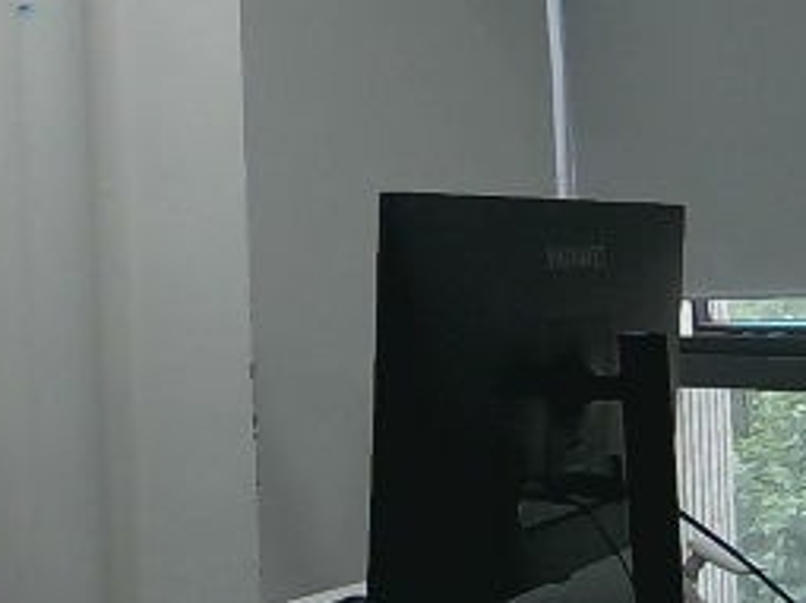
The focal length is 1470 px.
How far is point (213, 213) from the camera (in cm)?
251.6
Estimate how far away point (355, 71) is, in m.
2.677
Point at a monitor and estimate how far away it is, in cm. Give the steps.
Pixel: (523, 421)
Edges: (524, 600), (536, 200)
Size in pixels = sqrt((536 - 524)^2 + (600 - 200)^2) = 400 px
True size ≈ 32.3 cm
Distance from the camera = focal length * true size / size in pixels = 1470 * 32.3 / 400 = 118.7 cm
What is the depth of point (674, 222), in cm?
139.5
